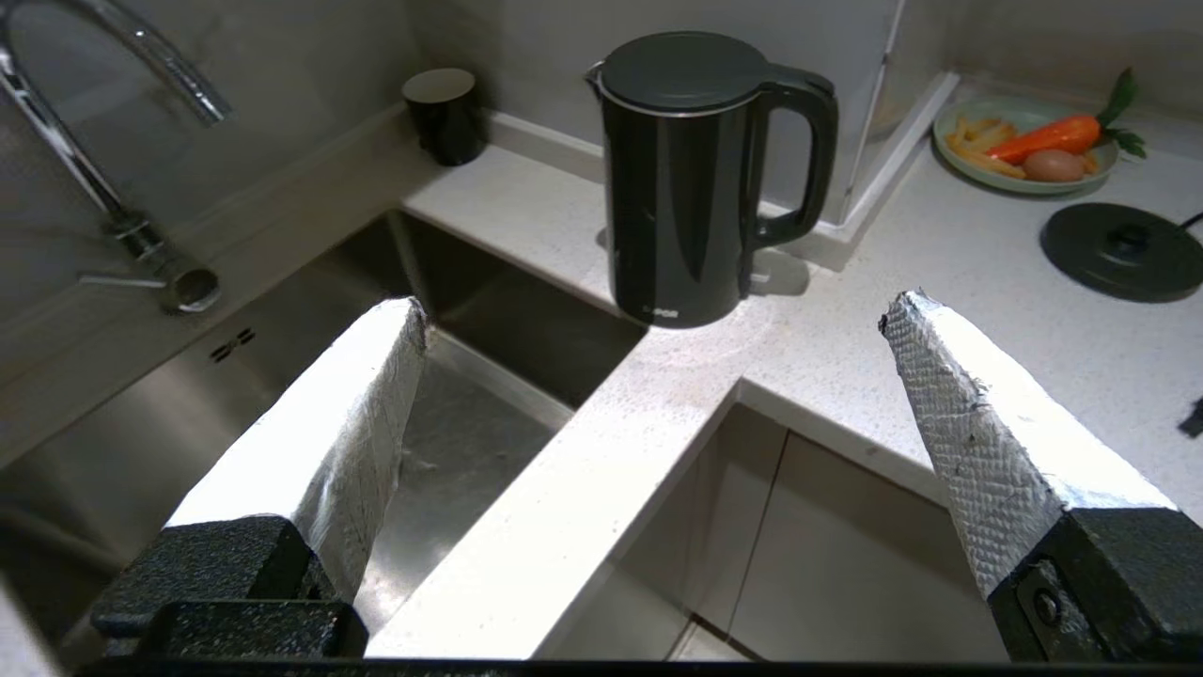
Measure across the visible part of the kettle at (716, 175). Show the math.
Actual span ≈ 18.6 cm
Opposite edges: (605, 188), (832, 163)
Span in the image = sqrt((832 - 605)^2 + (188 - 163)^2) = 228 px
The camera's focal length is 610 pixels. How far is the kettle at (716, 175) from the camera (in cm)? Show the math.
Depth = focal length * actual span / span in the image = 610 * 18.6 / 228 = 49.8 cm
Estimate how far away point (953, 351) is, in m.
0.100
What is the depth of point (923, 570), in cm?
57.6
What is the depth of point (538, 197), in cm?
74.6
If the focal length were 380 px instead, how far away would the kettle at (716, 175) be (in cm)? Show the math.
Depth = focal length * actual span / span in the image = 380 * 18.6 / 228 = 31.0 cm
